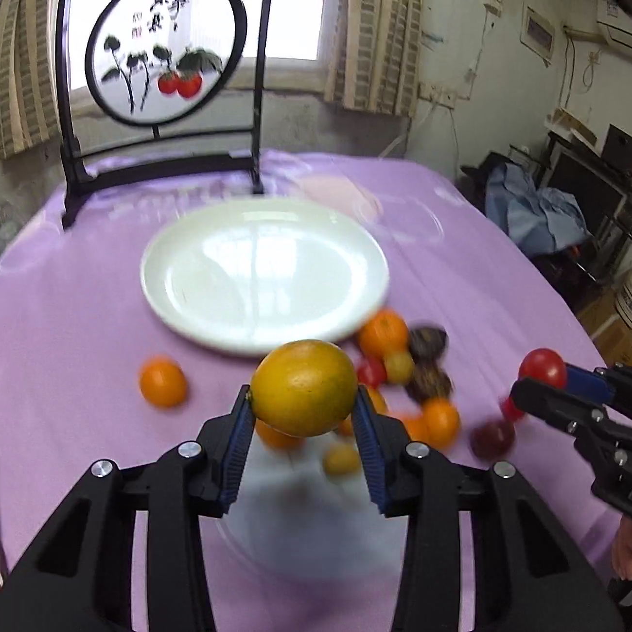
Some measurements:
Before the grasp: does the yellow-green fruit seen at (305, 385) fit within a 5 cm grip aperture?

Yep.

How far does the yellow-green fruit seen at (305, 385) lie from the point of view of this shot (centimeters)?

10.0

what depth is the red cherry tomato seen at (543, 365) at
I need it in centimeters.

11.2

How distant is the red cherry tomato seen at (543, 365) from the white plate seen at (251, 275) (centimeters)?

27.5

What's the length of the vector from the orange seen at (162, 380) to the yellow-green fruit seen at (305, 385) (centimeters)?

14.0

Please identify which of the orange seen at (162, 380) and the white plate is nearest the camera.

orange

